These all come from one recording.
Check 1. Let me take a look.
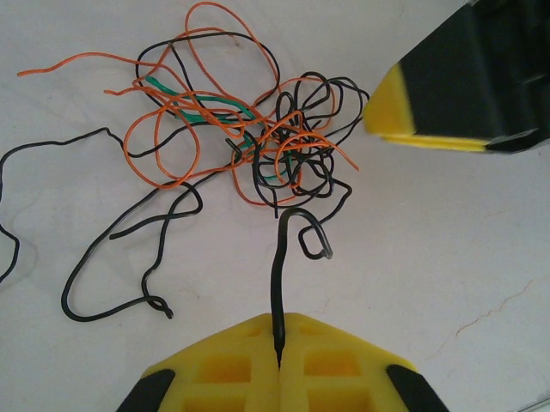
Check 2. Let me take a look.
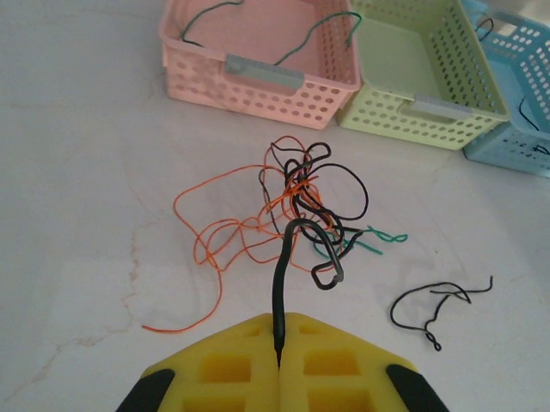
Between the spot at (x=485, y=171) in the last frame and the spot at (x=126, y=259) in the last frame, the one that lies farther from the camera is the spot at (x=485, y=171) in the last frame.
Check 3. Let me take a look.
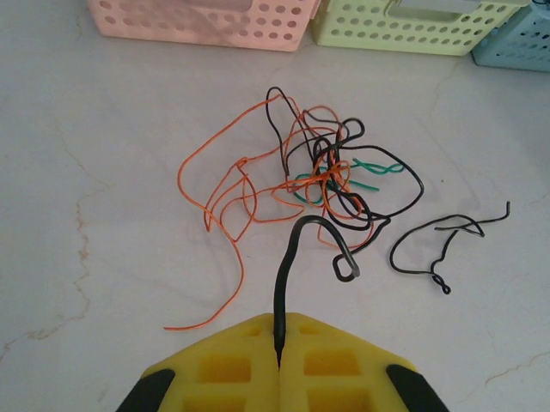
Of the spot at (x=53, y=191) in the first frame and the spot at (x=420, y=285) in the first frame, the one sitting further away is the spot at (x=420, y=285) in the first frame.
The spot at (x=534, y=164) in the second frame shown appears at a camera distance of 483mm.
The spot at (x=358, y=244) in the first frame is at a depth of 239mm.
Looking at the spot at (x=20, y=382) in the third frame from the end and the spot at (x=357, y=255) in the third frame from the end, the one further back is the spot at (x=357, y=255) in the third frame from the end.
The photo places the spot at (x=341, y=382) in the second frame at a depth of 62mm.
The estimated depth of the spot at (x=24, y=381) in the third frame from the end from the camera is 169mm.
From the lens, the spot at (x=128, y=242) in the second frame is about 294mm away.
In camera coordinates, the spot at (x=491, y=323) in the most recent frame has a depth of 293mm.
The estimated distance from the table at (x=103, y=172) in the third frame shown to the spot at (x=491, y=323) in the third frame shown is 353mm.
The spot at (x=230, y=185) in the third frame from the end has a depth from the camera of 223mm.
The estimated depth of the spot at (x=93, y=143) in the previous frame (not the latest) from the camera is 328mm.
